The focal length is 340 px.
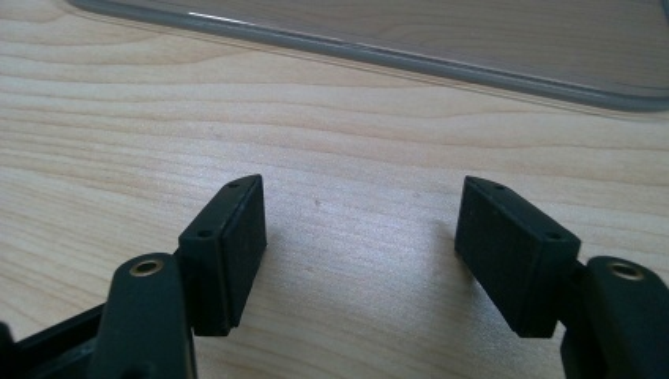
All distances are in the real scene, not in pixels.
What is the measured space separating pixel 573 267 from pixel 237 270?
0.07 m

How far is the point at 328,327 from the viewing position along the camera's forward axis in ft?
0.32

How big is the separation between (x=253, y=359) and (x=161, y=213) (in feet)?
0.18

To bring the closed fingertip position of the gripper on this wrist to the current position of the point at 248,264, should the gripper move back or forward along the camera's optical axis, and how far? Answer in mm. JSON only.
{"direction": "back", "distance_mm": 33}

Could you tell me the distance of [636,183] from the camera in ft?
0.40

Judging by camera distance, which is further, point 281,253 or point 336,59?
point 336,59

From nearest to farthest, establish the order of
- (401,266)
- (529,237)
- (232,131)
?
(529,237) < (401,266) < (232,131)

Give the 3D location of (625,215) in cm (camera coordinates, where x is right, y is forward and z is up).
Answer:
(10.0, 11.7, -0.9)

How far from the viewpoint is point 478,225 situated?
0.274ft

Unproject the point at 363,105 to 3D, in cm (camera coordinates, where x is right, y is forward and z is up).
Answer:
(1.2, 13.7, 3.4)

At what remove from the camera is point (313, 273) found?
0.10m

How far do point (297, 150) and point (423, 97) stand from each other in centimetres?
5.6

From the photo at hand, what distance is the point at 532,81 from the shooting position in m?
0.14

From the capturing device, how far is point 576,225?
0.12m

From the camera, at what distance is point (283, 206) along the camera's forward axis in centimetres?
11.6

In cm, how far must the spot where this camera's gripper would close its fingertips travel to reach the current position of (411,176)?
2.4

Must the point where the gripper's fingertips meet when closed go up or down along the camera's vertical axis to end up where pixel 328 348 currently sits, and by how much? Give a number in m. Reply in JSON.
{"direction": "down", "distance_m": 0.038}

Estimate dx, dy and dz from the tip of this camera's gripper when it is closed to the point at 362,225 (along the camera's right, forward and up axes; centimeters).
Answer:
(0.0, 0.1, -0.5)

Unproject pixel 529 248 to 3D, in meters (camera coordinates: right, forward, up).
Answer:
(0.038, 0.066, -0.011)

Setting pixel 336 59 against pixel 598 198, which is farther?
pixel 336 59

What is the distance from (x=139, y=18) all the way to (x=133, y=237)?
0.11 meters

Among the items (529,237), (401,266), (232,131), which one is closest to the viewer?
(529,237)

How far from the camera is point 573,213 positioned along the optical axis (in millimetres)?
117

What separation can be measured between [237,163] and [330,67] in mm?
59

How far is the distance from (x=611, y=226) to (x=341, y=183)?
92 mm

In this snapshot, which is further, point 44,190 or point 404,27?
point 404,27

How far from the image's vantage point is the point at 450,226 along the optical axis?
113 millimetres
